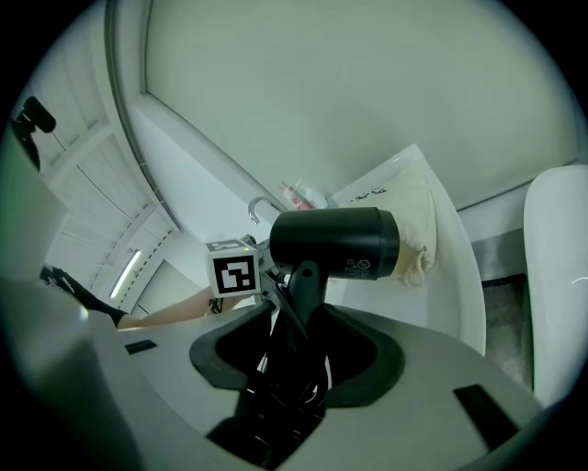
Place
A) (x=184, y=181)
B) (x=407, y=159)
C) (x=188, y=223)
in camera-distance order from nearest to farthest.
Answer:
(x=407, y=159)
(x=184, y=181)
(x=188, y=223)

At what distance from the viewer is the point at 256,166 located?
0.762 m

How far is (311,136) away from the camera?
503 mm

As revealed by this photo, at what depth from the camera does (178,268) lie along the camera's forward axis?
3202mm

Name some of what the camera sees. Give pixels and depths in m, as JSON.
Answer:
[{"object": "bag", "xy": [408, 207], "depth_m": 0.186}, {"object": "barrel", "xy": [335, 242], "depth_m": 0.107}]

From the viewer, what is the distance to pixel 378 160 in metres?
0.451

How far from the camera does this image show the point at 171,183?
4.092 feet

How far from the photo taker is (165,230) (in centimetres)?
297.9

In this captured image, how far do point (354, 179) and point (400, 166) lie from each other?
273 mm

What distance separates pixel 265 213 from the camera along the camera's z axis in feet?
2.780

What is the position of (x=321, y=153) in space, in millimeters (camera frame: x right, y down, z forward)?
(114, -347, 542)

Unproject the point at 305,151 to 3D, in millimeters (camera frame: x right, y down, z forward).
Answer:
(49, -370, 566)

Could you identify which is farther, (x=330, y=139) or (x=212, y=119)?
(x=212, y=119)

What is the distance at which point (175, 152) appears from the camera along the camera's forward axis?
2.374ft

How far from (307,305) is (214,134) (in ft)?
3.414

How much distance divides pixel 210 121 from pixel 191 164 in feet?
1.002

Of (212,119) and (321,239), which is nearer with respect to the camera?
(321,239)

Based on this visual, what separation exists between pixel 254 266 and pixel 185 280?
177.00 inches
